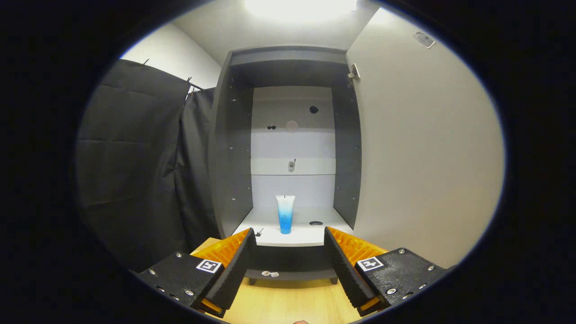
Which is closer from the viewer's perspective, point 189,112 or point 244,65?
point 244,65

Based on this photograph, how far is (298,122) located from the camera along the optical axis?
567 millimetres

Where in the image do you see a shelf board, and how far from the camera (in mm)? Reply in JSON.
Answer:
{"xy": [315, 166], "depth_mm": 571}

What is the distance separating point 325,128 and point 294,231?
448mm

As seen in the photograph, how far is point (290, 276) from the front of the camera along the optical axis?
0.344 m

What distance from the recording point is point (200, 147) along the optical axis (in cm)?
87.1

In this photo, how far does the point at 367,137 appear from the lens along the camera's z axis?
0.301m

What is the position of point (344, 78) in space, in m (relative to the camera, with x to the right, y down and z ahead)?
(0.173, -0.335, 0.378)

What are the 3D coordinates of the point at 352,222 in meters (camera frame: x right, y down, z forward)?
(0.174, 0.178, 0.371)

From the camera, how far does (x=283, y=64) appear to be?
333mm

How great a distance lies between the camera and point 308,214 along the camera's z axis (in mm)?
506

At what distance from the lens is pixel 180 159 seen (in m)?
0.813

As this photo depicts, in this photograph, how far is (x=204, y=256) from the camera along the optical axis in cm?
7.7

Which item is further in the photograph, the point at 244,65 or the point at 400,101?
the point at 244,65

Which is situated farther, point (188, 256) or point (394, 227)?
point (394, 227)

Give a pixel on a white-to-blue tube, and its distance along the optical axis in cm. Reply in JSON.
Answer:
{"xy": [285, 214], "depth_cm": 35.8}

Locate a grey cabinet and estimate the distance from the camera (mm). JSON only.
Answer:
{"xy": [234, 148], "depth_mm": 398}

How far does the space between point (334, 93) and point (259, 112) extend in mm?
323

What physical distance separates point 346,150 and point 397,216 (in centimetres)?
30.4

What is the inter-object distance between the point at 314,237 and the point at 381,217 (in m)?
0.191
